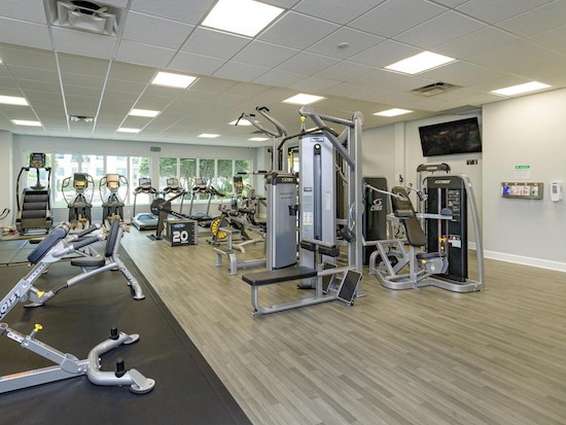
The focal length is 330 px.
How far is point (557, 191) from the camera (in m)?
5.043
